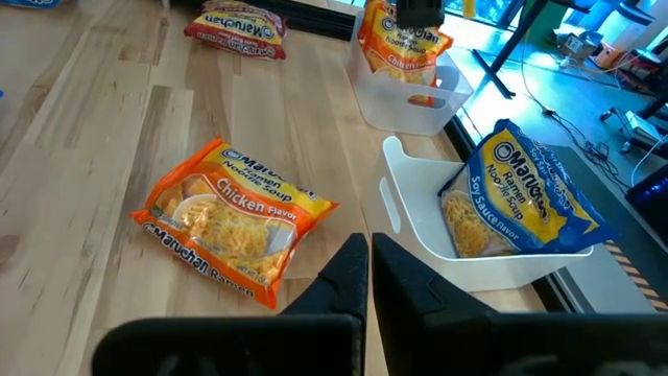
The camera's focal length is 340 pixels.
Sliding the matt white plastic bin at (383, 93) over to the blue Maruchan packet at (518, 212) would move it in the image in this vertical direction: down.
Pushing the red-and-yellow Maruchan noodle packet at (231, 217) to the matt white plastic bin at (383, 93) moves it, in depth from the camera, farther
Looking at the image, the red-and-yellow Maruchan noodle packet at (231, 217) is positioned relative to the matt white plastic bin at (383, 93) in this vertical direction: down.
